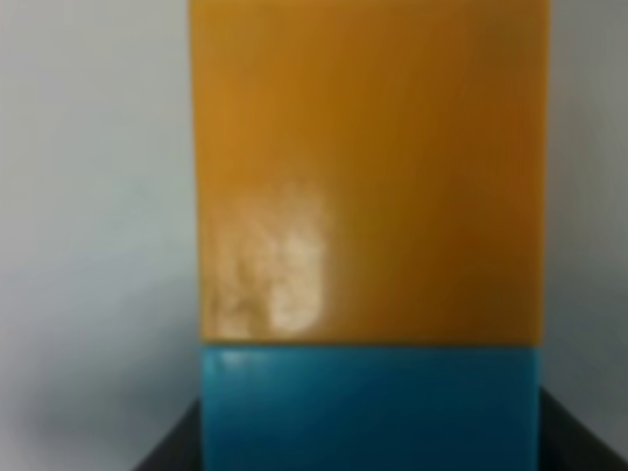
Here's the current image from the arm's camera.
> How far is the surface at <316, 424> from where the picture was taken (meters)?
Close to 0.10 meters.
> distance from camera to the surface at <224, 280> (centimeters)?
10 centimeters, roughly.
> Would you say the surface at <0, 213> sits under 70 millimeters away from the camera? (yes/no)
no
